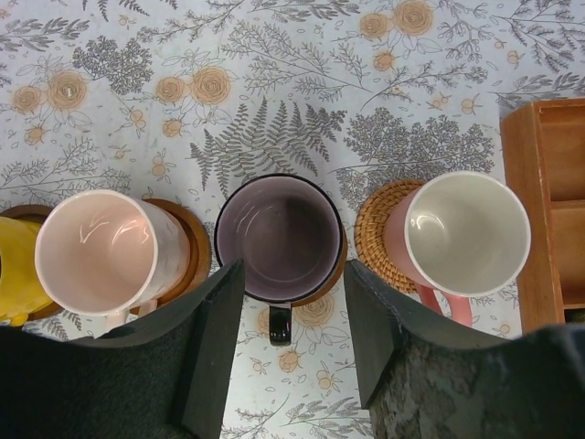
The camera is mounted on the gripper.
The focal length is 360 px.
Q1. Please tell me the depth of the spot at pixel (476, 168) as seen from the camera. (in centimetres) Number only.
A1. 34.3

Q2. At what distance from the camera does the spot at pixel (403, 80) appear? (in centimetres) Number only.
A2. 35.2

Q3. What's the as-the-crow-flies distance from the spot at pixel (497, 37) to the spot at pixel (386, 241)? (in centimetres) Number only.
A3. 24.0

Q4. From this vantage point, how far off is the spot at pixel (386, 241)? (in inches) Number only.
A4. 12.3

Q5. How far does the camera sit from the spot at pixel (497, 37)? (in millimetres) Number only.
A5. 354

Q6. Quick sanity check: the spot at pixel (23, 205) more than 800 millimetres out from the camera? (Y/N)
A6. N

